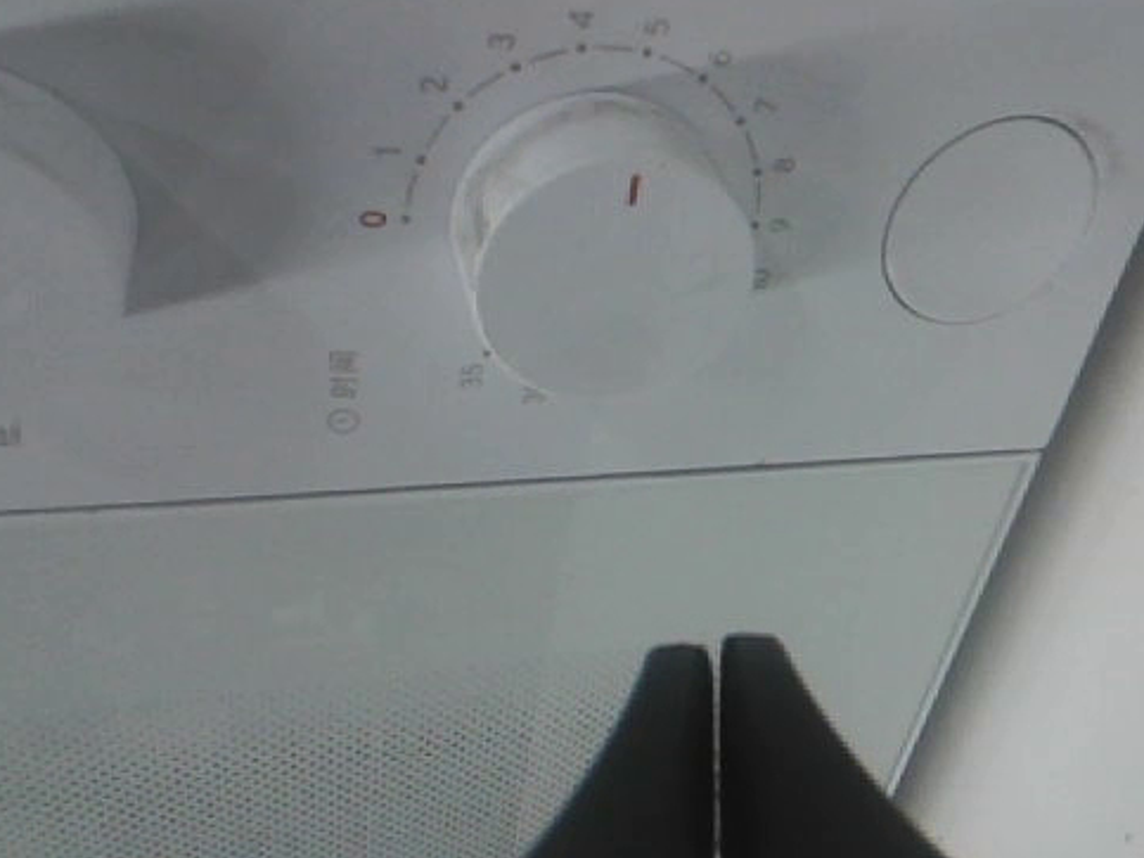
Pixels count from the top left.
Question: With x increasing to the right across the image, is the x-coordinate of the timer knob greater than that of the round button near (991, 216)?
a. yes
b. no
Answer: b

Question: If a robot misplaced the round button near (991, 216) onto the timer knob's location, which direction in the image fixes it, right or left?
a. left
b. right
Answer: b

